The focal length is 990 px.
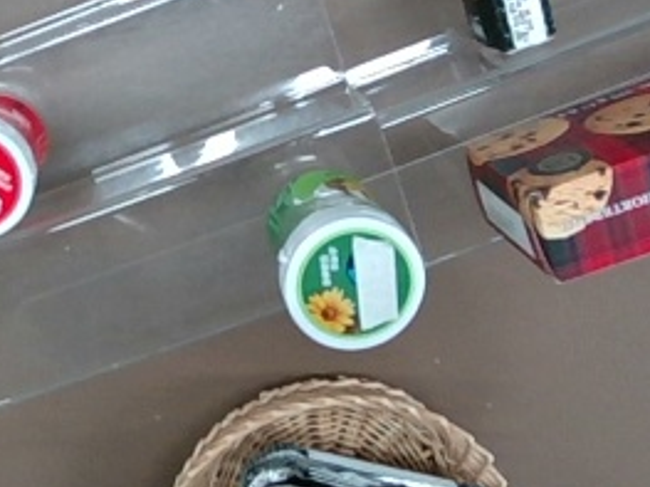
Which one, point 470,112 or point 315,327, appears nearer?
point 315,327

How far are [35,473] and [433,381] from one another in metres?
0.258

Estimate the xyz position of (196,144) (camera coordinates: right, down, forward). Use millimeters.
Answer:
(-71, -55, 545)

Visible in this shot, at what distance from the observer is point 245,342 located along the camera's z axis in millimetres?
613

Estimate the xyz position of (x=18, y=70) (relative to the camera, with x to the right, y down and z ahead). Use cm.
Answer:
(-17.3, -9.8, 53.5)

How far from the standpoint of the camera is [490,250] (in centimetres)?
61.9

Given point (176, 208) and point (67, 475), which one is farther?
point (67, 475)

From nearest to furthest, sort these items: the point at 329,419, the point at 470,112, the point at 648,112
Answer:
the point at 648,112
the point at 470,112
the point at 329,419

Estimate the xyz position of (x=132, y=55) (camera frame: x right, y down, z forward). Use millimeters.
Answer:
(-109, -107, 545)

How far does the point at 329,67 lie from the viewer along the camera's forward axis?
1.868ft

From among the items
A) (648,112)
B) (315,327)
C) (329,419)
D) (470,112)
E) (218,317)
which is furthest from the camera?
(329,419)

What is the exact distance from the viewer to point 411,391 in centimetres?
63.7

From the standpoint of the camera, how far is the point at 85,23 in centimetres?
53.3

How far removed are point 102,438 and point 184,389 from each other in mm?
62

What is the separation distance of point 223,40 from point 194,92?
0.034 m

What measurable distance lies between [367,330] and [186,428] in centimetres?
27.7

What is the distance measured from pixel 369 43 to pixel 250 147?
116 millimetres

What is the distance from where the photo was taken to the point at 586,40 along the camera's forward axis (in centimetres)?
57.3

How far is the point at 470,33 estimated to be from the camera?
569 mm

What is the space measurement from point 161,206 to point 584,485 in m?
0.361

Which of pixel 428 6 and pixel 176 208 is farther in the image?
pixel 428 6

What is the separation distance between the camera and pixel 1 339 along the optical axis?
0.472m

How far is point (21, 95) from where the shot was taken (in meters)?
0.500
